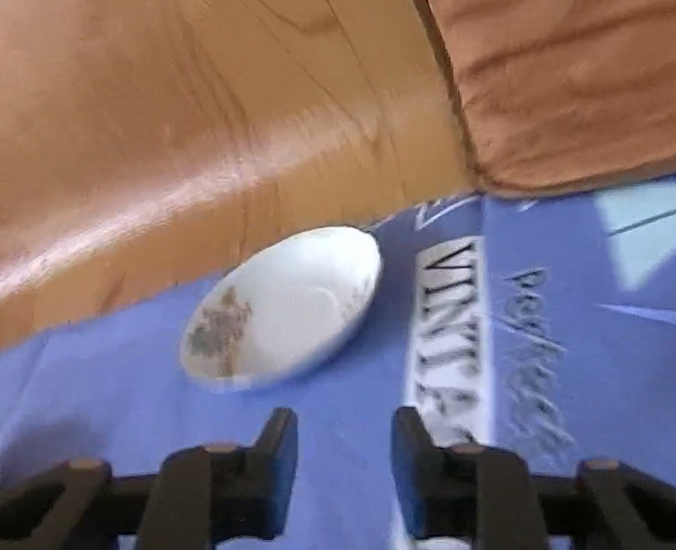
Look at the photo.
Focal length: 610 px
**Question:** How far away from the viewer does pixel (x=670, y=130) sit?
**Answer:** Somewhere near 29.6 cm.

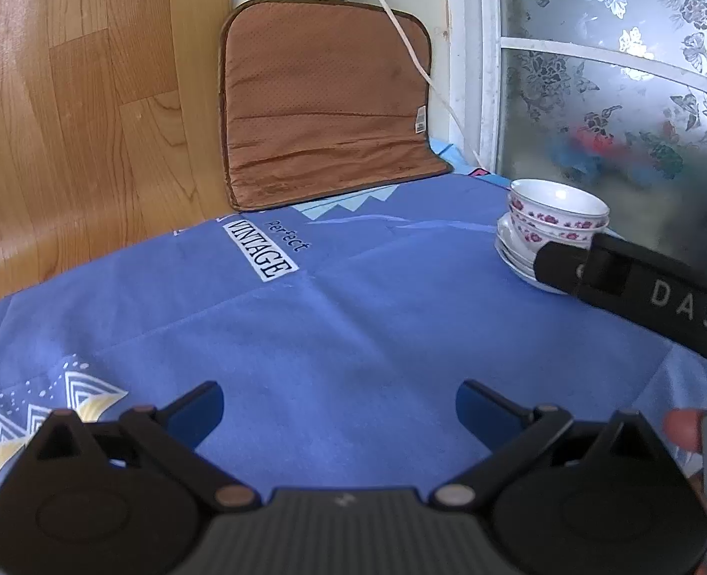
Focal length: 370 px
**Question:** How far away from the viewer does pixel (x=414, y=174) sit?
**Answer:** Somewhere near 58.4 cm.

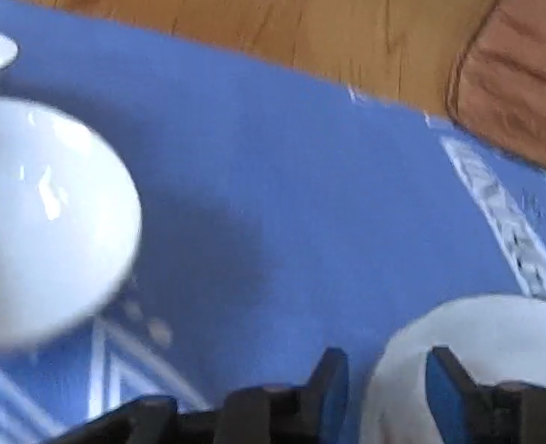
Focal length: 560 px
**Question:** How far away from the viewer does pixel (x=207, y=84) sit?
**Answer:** Somewhere near 32.7 cm.

